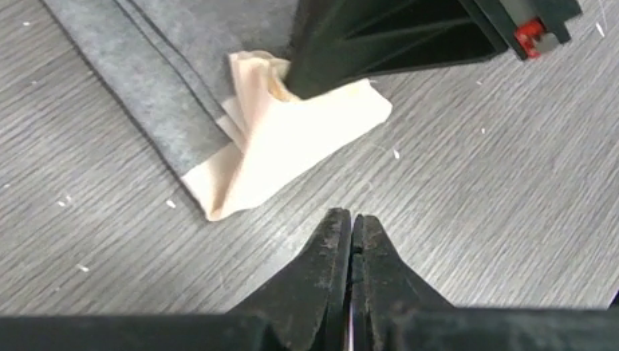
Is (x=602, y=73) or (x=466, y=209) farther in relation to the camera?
(x=602, y=73)

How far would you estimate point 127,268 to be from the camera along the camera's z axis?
0.199 metres

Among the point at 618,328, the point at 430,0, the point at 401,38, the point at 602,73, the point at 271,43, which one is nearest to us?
the point at 618,328

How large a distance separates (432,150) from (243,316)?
22.4 cm

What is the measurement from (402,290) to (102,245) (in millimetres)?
135

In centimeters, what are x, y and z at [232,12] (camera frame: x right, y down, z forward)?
(-3.0, -6.4, 22.9)

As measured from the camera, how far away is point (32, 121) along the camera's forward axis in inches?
7.80

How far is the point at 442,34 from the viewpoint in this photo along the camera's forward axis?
187 millimetres

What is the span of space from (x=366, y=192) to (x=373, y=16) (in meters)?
0.083

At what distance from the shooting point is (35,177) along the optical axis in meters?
0.195

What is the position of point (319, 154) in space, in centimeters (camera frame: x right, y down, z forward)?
(0.4, -0.8, 23.0)

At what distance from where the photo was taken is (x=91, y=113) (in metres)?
0.205

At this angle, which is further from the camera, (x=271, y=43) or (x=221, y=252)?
(x=271, y=43)

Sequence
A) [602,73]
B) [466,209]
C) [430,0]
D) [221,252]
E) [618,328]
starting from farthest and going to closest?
[602,73] → [466,209] → [221,252] → [430,0] → [618,328]

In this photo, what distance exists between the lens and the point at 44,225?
193 millimetres

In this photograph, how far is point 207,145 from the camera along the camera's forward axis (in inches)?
8.31

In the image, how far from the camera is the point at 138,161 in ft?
0.680

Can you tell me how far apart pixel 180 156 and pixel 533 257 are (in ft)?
0.539

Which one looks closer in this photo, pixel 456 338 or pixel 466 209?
pixel 456 338

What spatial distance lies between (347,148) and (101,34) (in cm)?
10.2

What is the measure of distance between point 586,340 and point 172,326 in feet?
0.079

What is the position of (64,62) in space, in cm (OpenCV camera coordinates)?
(-8.4, -3.9, 20.5)

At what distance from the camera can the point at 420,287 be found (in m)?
0.095
